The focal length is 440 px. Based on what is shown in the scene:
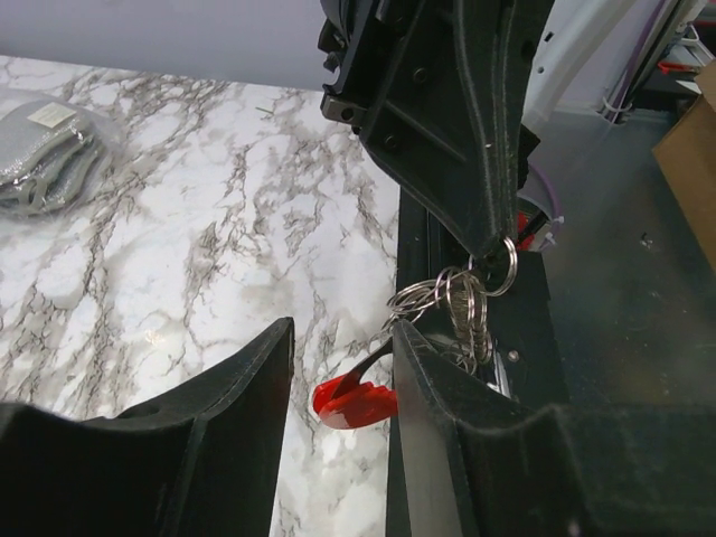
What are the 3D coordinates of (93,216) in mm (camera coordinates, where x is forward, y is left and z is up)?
(482, 297, 64)

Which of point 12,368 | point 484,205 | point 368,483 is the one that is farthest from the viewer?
point 12,368

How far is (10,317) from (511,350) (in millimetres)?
468

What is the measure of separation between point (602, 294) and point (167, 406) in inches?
19.24

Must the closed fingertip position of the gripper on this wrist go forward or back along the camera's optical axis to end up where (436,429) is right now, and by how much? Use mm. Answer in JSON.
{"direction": "back", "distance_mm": 82}

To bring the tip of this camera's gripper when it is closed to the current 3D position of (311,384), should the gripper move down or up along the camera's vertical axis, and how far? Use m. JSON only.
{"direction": "down", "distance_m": 0.078}

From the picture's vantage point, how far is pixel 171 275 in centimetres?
44.2

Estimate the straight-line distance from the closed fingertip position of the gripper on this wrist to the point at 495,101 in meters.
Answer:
0.098

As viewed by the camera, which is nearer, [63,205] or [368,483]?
[368,483]

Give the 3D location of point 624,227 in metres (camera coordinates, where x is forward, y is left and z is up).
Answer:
(0.534, -0.324, 0.057)

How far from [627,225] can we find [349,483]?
1.481 feet

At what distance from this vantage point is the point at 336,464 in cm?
34.4

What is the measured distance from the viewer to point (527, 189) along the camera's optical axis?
1.863 ft

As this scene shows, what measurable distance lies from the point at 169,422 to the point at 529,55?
0.578 feet

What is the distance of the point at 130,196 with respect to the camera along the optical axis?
0.505 m

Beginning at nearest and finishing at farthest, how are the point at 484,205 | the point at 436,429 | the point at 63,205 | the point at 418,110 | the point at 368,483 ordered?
1. the point at 436,429
2. the point at 484,205
3. the point at 418,110
4. the point at 368,483
5. the point at 63,205

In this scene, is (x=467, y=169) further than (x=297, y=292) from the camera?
No

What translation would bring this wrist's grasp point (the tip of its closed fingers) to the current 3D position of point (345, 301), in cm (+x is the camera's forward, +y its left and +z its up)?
(29.0, 1.0, -0.9)

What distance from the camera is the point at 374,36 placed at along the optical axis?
0.603ft

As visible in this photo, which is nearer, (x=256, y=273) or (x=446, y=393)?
(x=446, y=393)

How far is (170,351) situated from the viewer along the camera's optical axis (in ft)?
1.283

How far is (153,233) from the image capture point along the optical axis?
1.557ft

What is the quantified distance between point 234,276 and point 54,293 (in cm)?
17.0

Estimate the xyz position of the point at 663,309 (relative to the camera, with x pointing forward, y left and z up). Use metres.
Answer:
(0.461, -0.322, -0.038)

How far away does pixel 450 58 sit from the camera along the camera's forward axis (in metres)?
0.171

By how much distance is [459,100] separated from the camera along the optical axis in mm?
167

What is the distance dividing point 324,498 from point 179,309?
0.719ft
